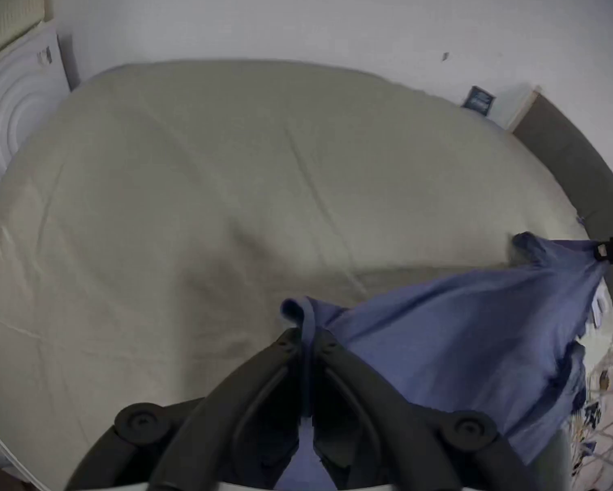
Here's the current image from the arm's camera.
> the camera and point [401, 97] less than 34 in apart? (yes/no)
Yes.
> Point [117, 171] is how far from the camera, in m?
0.276 m.
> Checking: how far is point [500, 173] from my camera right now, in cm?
48.7 cm.
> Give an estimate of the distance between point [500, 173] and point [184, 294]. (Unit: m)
0.781 m.
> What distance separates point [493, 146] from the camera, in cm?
59.2 cm.
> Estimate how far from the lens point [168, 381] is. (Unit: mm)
174 mm.
